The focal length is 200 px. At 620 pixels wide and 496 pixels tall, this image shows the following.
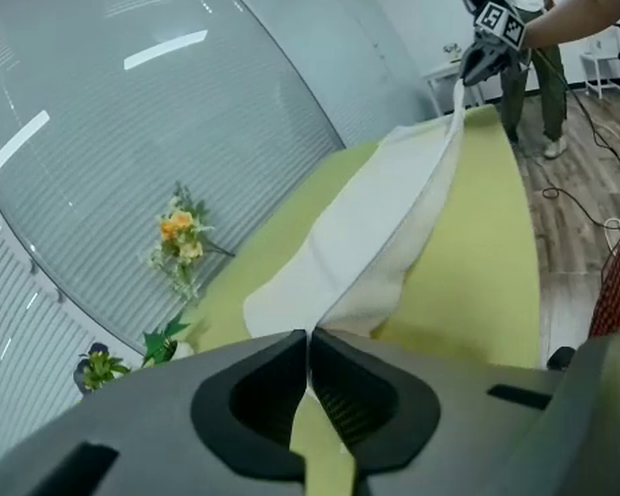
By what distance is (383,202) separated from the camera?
1.061ft

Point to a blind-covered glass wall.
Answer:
[135, 155]

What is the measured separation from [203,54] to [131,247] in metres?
0.650

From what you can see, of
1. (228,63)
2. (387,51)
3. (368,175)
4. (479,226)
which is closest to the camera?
(479,226)

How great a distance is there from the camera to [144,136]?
0.390 metres

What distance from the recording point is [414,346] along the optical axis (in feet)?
0.539

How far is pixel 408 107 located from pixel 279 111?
4.622 ft

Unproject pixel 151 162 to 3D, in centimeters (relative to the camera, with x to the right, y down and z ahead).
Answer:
(-41.8, -22.0, 41.3)

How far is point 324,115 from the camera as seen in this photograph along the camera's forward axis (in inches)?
30.82

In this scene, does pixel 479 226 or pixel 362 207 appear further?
pixel 362 207

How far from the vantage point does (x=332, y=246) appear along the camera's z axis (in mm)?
317

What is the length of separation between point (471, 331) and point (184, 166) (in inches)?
25.88

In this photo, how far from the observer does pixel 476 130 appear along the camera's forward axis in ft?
1.038

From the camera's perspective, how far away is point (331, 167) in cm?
64.5

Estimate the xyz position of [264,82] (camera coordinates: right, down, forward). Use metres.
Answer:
(-0.164, -0.612, 0.589)

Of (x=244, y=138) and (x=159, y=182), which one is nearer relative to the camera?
(x=159, y=182)

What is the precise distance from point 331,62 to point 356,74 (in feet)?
0.738

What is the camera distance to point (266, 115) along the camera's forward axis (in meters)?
0.614
